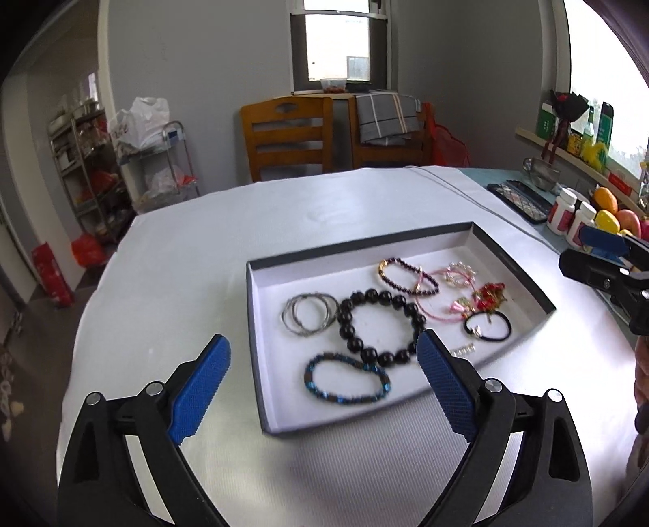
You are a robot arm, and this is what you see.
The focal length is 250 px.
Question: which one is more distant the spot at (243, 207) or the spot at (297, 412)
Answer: the spot at (243, 207)

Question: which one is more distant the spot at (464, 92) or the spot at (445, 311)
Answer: the spot at (464, 92)

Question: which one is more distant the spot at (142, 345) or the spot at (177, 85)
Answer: the spot at (177, 85)

